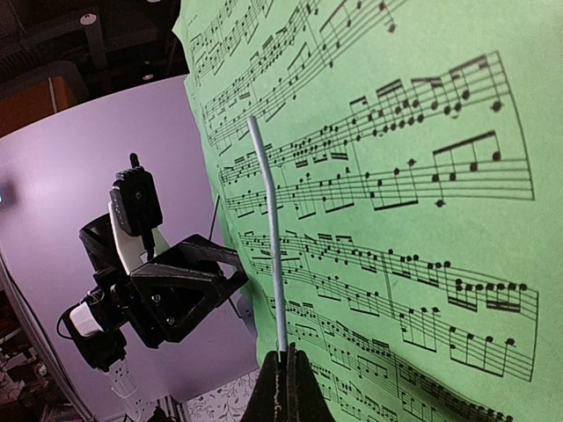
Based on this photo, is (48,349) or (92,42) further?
(92,42)

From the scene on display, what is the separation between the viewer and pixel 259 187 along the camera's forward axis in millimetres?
156

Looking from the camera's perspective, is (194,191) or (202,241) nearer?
(202,241)

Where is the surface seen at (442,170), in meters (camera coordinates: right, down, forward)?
(0.037, -0.009, 0.063)

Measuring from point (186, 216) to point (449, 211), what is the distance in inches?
32.30

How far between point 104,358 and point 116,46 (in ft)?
9.72

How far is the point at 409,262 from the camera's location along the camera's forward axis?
0.08 metres

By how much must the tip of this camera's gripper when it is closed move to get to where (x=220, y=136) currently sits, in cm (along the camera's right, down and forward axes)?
(-4.0, -9.7, 8.5)

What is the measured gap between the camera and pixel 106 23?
2.09 m

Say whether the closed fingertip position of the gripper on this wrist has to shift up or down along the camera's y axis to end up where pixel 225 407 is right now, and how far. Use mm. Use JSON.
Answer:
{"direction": "down", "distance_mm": 513}

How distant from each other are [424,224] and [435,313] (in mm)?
27

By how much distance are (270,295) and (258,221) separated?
0.174 feet

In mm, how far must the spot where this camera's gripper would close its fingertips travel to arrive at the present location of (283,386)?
19

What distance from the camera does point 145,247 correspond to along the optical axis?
0.801ft

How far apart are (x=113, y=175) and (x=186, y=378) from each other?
66.9 centimetres

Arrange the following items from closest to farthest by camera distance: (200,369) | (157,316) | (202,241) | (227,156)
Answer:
(227,156) < (157,316) < (202,241) < (200,369)

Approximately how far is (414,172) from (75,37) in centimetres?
313.3

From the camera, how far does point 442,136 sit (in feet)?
0.20

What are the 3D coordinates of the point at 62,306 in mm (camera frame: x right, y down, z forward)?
(-626, 275, 658)

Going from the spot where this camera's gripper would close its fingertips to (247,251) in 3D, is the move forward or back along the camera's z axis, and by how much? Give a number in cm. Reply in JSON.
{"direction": "forward", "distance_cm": 10.9}

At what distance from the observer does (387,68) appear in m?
0.07

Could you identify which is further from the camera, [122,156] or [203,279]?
[122,156]

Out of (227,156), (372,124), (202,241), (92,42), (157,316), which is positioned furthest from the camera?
(92,42)

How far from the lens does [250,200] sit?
171 mm

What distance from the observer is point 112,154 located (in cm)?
71.9

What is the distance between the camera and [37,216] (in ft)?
2.05

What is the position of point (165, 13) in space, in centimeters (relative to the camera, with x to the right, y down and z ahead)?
(-115.8, -193.1, 236.9)
